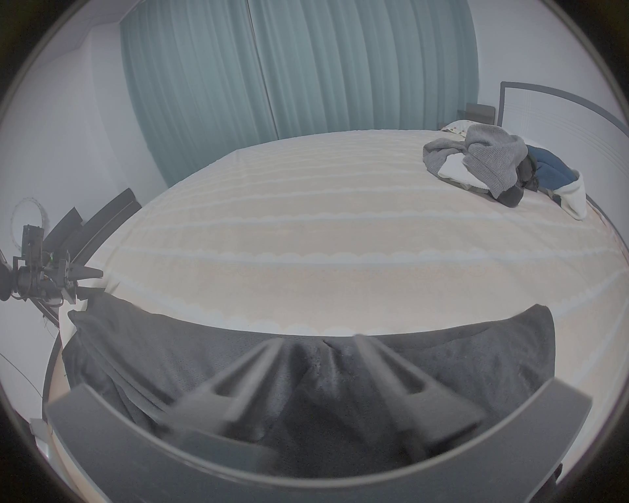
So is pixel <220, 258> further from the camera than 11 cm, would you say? Yes
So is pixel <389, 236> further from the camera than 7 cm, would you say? Yes
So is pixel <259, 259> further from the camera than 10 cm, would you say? Yes
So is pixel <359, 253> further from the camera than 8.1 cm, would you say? Yes
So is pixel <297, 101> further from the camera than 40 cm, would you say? Yes
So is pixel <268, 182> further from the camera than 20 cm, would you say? Yes
